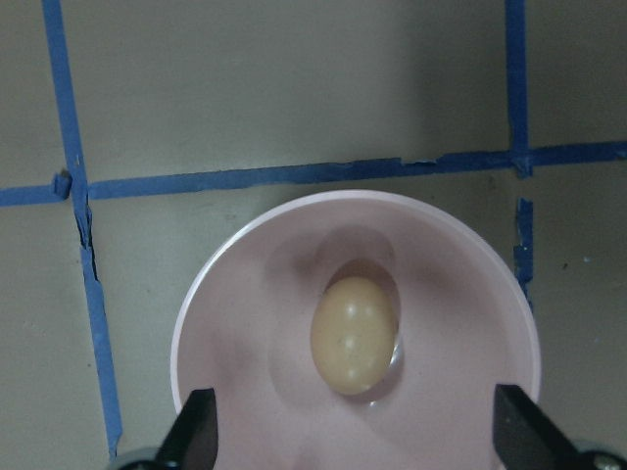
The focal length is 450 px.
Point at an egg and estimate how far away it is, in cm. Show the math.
Position in the image: (356, 322)
Endpoints: (341, 392), (364, 278)
Apparent span = √((364 - 341)² + (392 - 278)²) = 116 px
Real span ≈ 5.7 cm
Depth = focal length × real span / apparent span = 450 × 5.7 / 116 = 22.1 cm
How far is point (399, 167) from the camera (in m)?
0.24
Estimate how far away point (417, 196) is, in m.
0.24
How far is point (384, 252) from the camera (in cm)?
23.3
